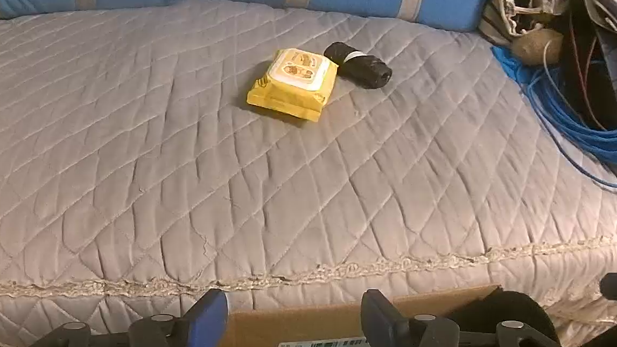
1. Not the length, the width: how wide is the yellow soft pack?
3.2 inches.
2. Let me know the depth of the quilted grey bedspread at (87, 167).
14.2 inches.
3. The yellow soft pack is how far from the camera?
17.5 inches.
